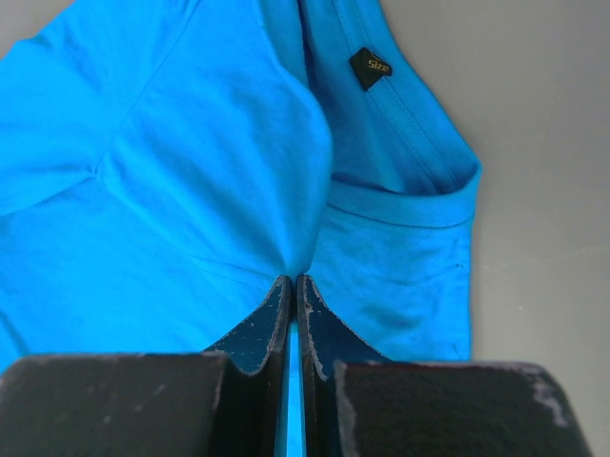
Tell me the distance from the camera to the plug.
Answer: Not in the image
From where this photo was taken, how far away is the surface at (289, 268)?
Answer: About 15.8 centimeters
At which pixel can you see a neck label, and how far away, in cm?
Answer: (368, 69), 17.7 centimeters
